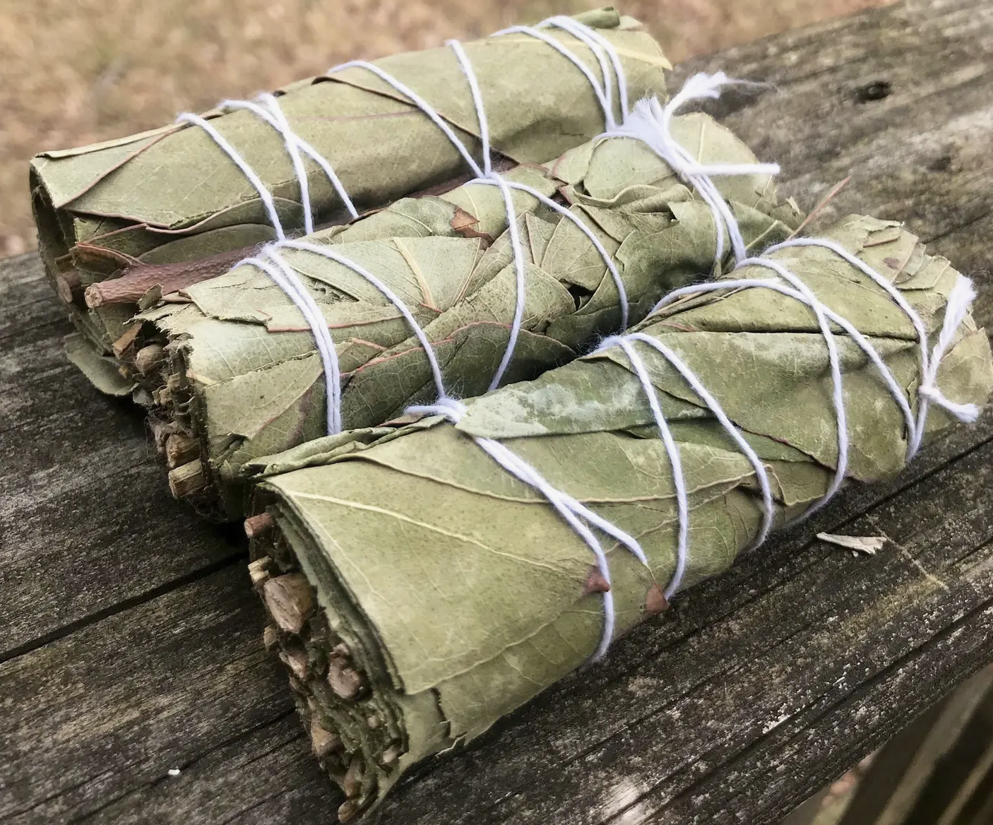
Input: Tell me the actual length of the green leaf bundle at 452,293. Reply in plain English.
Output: I make the green leaf bundle at 452,293 about 94mm.
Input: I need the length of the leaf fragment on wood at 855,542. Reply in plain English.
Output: I make the leaf fragment on wood at 855,542 about 10mm.
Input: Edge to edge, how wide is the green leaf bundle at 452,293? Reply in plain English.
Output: 29mm, roughly.
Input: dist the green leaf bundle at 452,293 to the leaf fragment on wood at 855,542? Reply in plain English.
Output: Straight line: 73mm.
